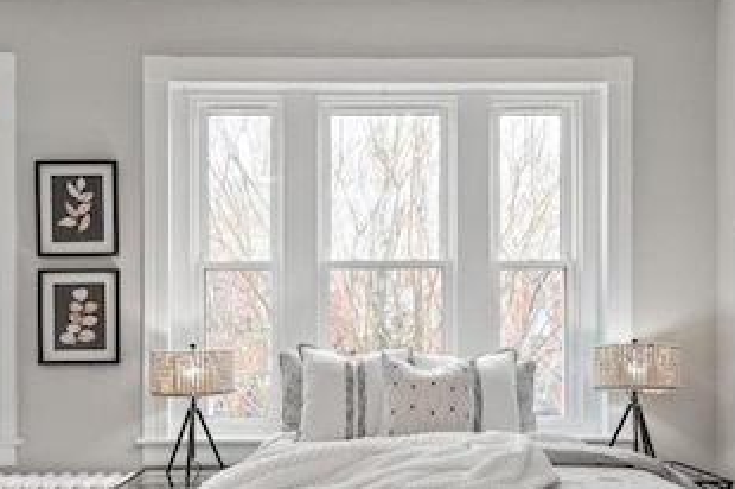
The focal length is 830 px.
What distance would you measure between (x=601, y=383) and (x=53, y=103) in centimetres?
294

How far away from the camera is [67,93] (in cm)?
411

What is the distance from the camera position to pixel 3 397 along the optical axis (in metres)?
3.92

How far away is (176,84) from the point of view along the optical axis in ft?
13.6

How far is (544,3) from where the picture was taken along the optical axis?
431 centimetres

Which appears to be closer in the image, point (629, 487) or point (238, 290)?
point (629, 487)

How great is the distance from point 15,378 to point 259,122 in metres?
1.76

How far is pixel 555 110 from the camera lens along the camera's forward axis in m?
4.38

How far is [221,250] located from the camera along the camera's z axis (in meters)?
4.19

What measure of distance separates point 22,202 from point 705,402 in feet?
11.5

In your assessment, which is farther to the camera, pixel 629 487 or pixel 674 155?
pixel 674 155

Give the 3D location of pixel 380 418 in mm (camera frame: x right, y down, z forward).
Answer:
(51, 724, 3391)

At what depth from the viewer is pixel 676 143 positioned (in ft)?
14.0

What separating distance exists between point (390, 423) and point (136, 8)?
2399mm

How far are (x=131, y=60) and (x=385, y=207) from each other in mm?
1453

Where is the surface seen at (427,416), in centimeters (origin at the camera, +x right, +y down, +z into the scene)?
(24, 70, 335)

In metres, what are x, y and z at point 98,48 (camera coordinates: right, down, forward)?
(-1.34, -0.96, 4.14)

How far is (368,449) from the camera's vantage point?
236 cm

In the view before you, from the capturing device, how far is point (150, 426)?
396cm

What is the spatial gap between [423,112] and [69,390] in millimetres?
2250

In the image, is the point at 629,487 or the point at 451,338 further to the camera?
the point at 451,338
